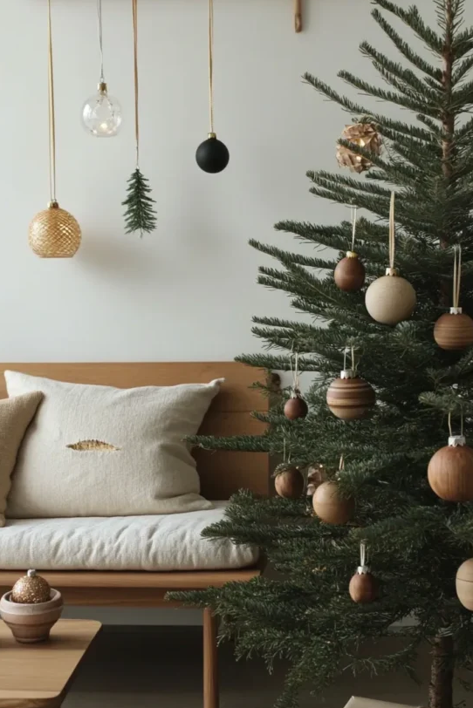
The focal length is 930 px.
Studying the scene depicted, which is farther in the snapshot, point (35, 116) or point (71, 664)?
point (35, 116)

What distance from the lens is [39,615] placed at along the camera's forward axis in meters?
1.78

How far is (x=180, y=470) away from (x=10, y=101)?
1.35 metres

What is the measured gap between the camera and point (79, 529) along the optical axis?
8.01 feet

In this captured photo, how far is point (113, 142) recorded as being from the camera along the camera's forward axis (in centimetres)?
306

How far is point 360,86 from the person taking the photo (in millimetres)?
1805

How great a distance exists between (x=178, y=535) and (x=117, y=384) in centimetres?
77

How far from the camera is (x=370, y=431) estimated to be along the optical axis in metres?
1.77

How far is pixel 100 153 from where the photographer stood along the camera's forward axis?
10.1 feet

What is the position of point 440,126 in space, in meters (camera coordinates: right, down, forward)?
(0.42, -0.47, 1.96)

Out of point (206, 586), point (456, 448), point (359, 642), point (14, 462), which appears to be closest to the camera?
point (456, 448)

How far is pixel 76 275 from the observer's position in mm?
3104

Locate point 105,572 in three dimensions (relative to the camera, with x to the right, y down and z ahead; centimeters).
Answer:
(-34, 56, 238)

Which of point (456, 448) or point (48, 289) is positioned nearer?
point (456, 448)

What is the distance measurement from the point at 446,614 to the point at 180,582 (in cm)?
74

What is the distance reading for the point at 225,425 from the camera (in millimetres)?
2967

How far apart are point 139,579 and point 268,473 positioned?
749 mm

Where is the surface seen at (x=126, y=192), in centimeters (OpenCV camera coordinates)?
(-36, -53, 306)

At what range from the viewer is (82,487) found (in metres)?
2.65

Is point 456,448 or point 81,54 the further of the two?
point 81,54

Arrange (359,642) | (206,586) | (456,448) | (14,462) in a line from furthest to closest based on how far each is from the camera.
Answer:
1. (14,462)
2. (206,586)
3. (359,642)
4. (456,448)

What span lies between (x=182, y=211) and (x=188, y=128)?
265mm

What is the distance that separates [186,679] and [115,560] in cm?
53
